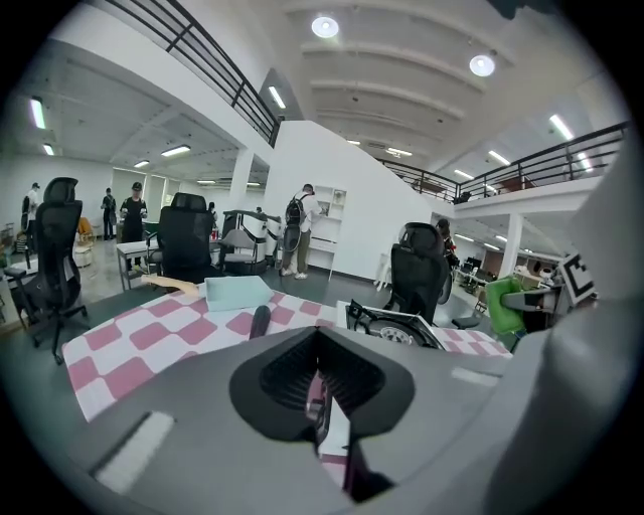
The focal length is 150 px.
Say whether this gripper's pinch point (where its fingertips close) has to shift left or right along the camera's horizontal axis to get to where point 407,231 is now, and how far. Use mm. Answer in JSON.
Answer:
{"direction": "right", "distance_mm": 529}

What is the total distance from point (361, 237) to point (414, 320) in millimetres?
2911

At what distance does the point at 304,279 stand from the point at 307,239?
739 mm

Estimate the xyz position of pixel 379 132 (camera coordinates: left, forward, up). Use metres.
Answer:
(-2.593, 4.991, 5.061)

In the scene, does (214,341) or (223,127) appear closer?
(214,341)

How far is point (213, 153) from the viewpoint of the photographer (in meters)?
3.05

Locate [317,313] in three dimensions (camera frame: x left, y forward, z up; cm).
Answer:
(-0.1, 46.3, -18.8)

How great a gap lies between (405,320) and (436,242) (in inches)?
22.55

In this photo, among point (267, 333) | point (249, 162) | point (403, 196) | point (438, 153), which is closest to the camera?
point (267, 333)

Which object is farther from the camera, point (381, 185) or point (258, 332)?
point (381, 185)

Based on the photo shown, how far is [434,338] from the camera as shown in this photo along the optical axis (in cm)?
26.3

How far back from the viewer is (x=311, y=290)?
240.4cm

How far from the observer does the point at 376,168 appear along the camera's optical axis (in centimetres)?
289.4

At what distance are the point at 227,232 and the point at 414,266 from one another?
94.54 inches

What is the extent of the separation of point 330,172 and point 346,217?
1057 millimetres

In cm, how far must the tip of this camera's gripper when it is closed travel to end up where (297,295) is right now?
211.6

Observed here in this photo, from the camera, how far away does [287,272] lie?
2886 mm

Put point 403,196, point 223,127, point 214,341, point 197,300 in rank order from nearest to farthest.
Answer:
1. point 214,341
2. point 197,300
3. point 223,127
4. point 403,196

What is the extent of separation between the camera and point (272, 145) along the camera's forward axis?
10.807ft

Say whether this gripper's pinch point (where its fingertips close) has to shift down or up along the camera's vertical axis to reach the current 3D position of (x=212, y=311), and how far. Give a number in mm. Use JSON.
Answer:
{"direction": "down", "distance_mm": 97}

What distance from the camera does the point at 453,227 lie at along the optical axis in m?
4.33

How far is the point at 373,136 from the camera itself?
5.29 m

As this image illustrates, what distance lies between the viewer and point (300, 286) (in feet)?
8.08

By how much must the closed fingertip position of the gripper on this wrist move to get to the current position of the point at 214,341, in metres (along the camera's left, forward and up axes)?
(0.220, 0.143, -0.128)

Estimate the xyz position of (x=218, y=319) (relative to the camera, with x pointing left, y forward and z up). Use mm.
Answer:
(243, 321, -162)

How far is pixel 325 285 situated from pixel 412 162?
7.06 metres

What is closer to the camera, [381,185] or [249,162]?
[249,162]
